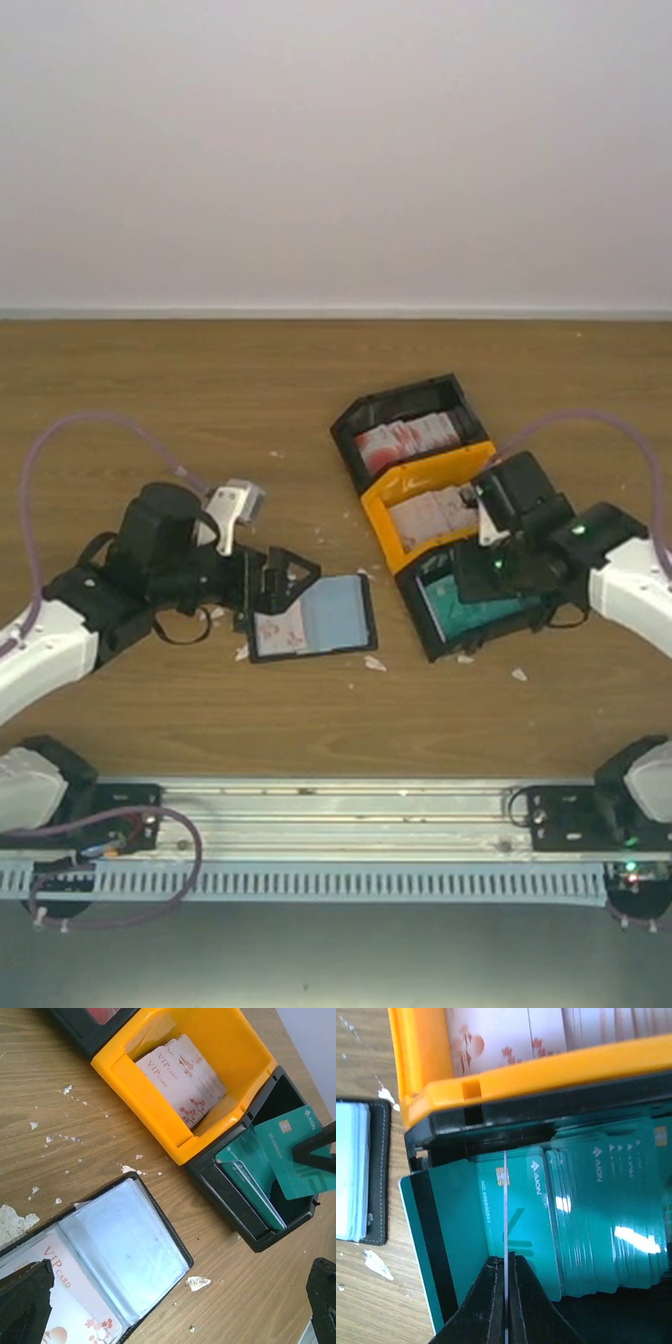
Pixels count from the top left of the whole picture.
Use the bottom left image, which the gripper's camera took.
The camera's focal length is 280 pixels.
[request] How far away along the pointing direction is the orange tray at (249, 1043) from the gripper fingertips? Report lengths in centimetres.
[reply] 28.2 centimetres
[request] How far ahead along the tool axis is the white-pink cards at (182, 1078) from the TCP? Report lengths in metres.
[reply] 0.251 metres
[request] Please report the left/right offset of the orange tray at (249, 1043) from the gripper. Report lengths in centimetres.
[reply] Right 8.3 centimetres
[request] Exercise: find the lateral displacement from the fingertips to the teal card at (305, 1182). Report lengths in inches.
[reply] Right 4.8 inches
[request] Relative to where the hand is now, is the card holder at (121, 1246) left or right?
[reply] Left
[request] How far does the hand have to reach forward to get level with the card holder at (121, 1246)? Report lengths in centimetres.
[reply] 10.0 centimetres
